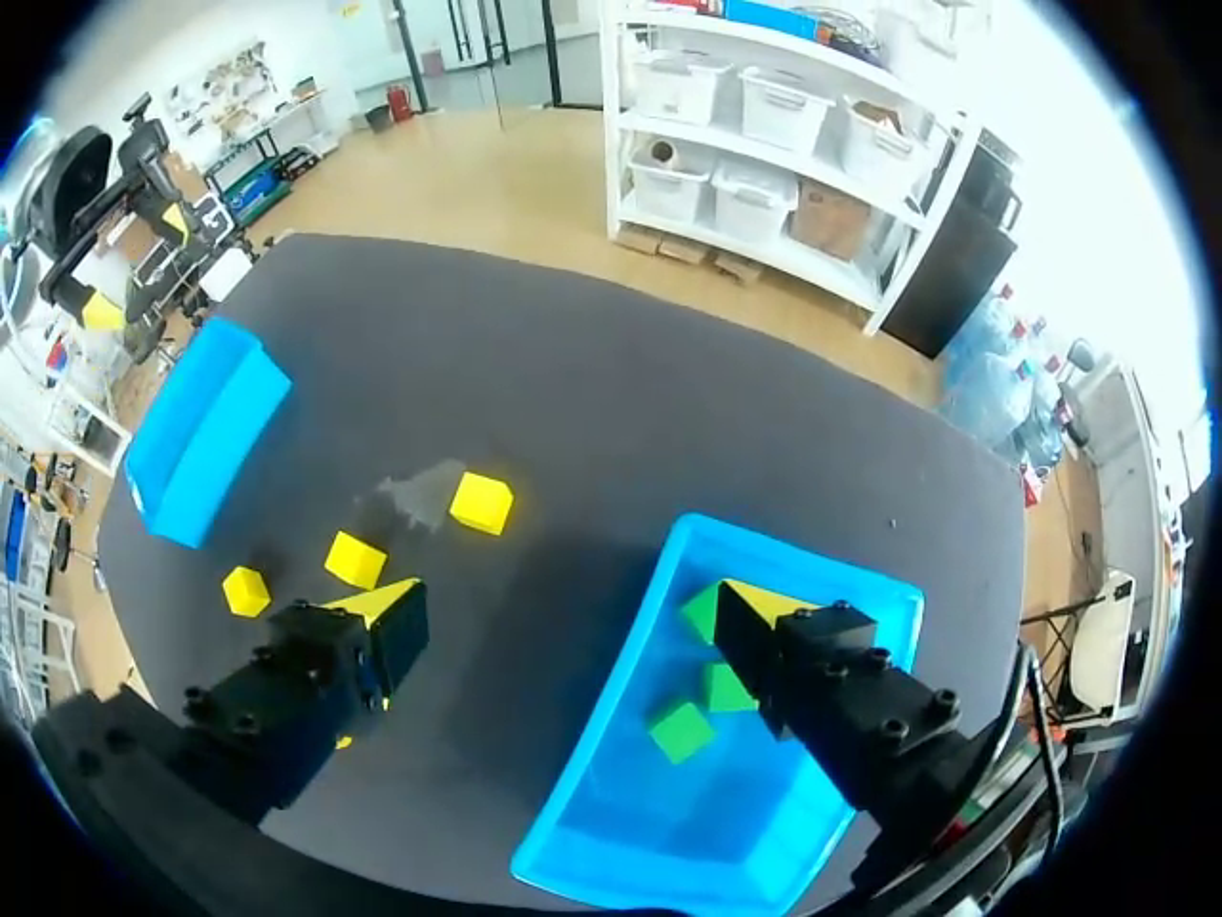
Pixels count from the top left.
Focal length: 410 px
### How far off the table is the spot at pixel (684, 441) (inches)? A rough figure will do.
0 in.

